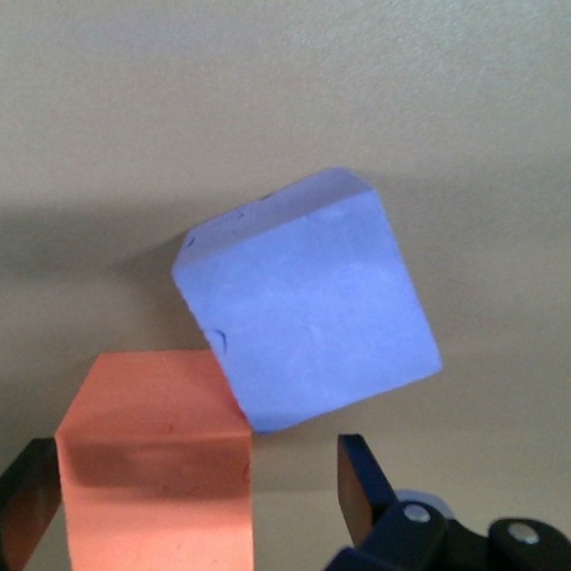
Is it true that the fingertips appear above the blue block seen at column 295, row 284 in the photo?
no
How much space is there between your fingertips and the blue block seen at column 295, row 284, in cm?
6.9
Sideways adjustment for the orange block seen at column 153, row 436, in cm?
1.3 left
